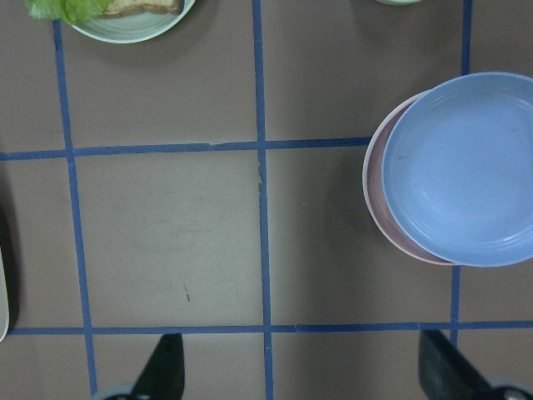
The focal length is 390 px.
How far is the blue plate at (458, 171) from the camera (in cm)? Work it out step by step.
Real size ≈ 19.3 cm
Edges: (457, 78), (457, 263)
Size in pixels = 263 - 78 = 185 px
Depth = focal length · real size / size in pixels = 390 · 19.3 / 185 = 40.7 cm
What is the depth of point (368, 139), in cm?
46.9
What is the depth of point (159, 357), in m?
0.126
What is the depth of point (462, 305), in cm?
49.4
